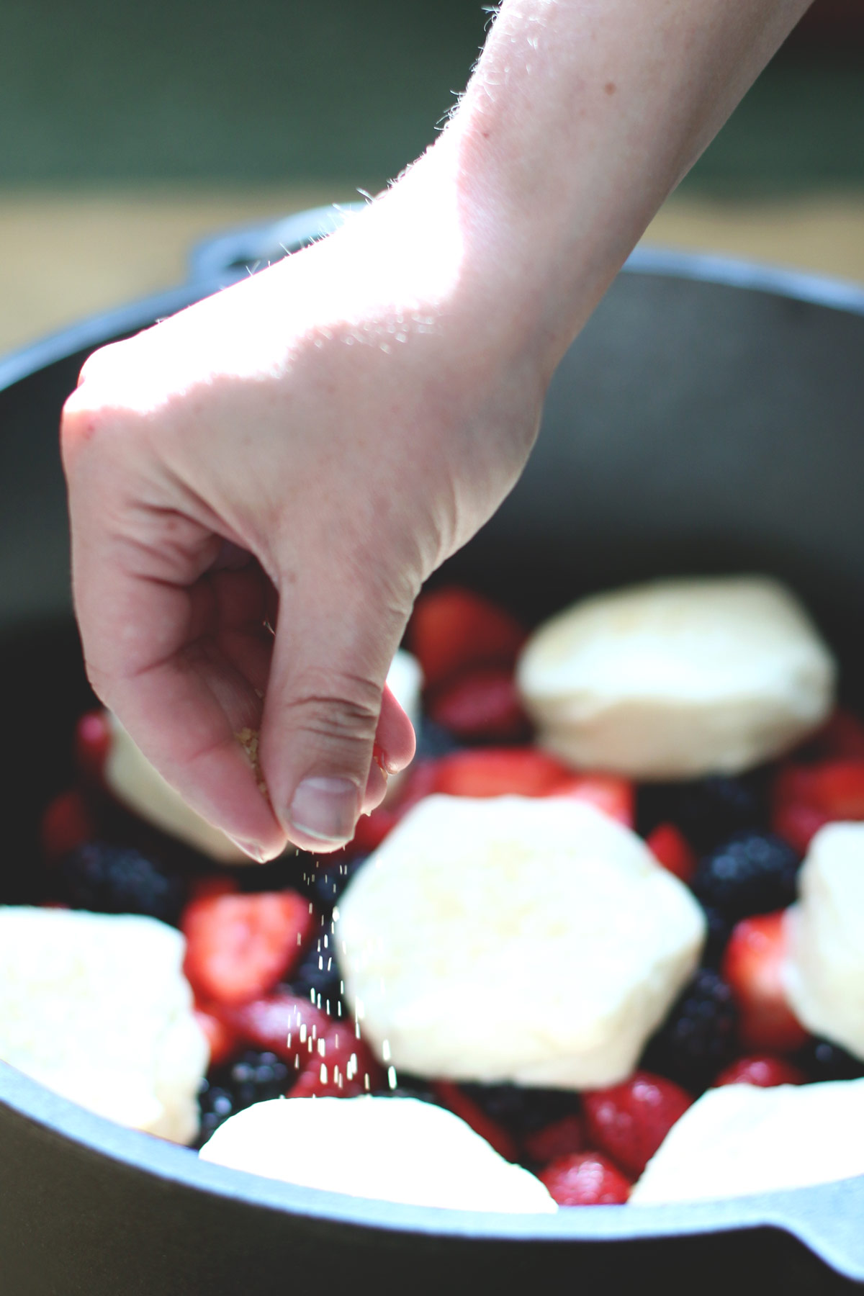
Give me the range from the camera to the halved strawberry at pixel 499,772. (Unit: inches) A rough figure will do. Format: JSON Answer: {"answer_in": 15}
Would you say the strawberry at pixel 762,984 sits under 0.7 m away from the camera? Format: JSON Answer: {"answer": true}
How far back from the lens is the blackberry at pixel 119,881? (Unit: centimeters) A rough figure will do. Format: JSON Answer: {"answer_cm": 35}
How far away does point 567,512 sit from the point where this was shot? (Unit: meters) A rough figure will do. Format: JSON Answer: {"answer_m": 0.41}
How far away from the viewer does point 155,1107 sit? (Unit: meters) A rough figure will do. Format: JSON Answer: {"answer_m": 0.30}
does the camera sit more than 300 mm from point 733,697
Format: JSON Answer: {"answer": true}
